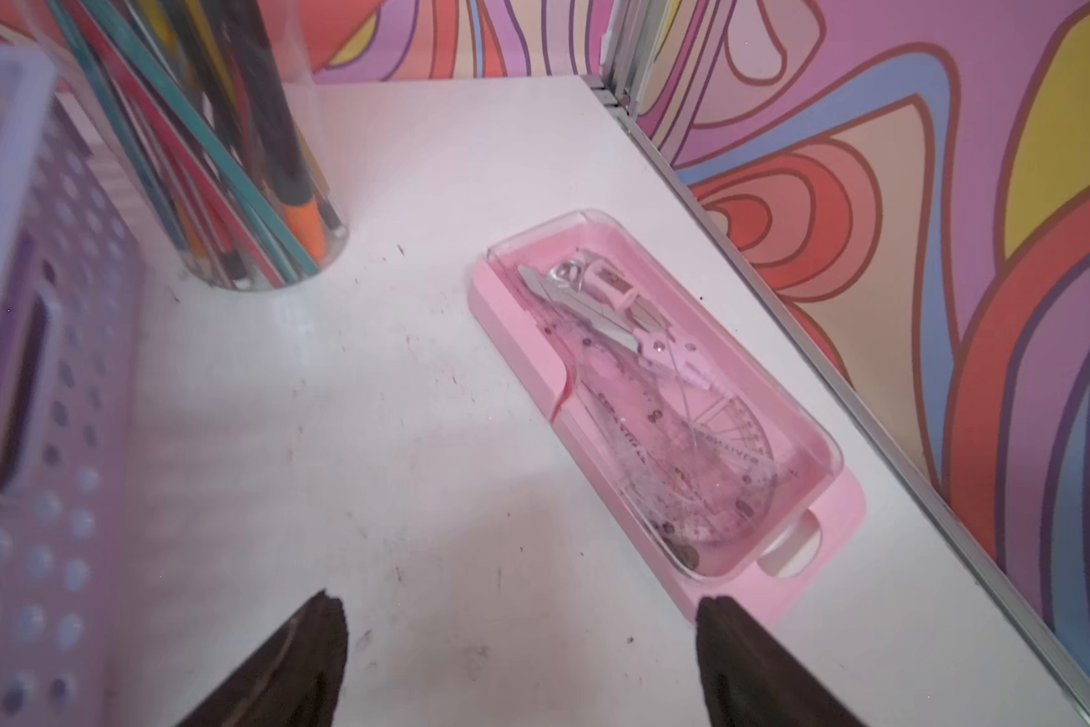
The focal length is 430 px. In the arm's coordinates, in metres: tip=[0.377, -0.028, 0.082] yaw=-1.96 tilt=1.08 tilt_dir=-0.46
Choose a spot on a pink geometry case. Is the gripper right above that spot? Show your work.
Pink geometry case: pixel (652, 408)
Where the gripper would land: (503, 651)
Offset right in the picture: about 0.064 m
Offset up in the picture: about 0.093 m
Picture right, in the arm's axes = (cos(yaw), sin(yaw)) = (cos(-1.96), sin(-1.96)) = (-0.379, -0.925)
Picture up, in the arm's axes = (-sin(yaw), cos(yaw)) = (0.925, -0.379)
Move = offset right * picture right + offset up * picture up = 0.064 * (-0.379, -0.925) + 0.093 * (0.925, -0.379) = (0.062, -0.094) m
New position = tip + move = (0.377, -0.028) + (0.062, -0.094) = (0.439, -0.122) m
Length of the move = sqrt(0.062^2 + (-0.094)^2) = 0.113 m
Lined up (within 0.02 m)? 0.113 >= 0.02, so no
